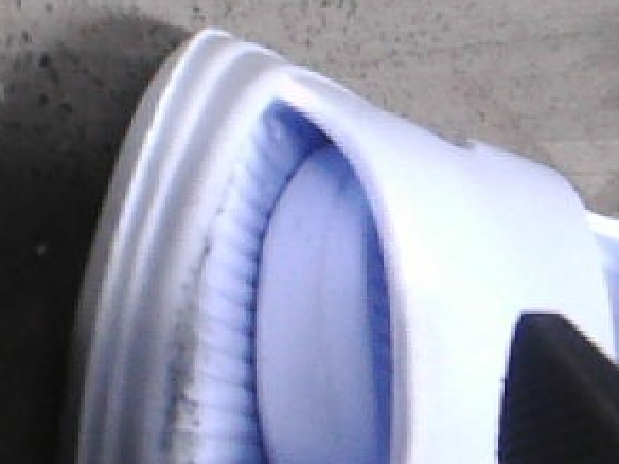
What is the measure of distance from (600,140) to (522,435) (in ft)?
1.234

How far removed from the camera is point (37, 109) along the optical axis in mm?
158

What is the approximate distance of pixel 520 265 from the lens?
7.07 inches

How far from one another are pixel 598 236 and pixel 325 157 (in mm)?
81

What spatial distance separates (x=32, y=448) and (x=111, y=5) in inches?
3.63

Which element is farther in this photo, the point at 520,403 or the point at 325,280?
the point at 325,280

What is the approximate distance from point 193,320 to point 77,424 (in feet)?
0.070

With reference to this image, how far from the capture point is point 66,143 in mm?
164

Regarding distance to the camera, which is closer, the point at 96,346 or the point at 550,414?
the point at 550,414

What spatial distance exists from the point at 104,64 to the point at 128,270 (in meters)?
0.051

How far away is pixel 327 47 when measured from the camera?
0.241 metres

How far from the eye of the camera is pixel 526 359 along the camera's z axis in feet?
0.357

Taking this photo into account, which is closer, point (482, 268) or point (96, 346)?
point (96, 346)

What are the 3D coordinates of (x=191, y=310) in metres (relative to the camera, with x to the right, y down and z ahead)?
(-0.015, 0.010, 0.138)

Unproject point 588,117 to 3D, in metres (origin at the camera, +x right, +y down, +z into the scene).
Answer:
(0.120, -0.049, 0.450)

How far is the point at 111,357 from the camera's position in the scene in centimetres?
13.1

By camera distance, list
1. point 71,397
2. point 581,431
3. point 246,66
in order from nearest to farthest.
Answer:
point 581,431 < point 71,397 < point 246,66

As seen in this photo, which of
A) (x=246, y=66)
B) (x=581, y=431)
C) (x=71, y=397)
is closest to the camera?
(x=581, y=431)

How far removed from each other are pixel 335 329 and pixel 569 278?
56 millimetres

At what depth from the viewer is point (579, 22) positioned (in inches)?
17.64

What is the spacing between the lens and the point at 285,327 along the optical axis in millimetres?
155

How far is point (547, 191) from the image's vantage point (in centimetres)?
20.2

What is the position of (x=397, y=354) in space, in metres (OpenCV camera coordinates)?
(0.012, 0.017, 0.149)
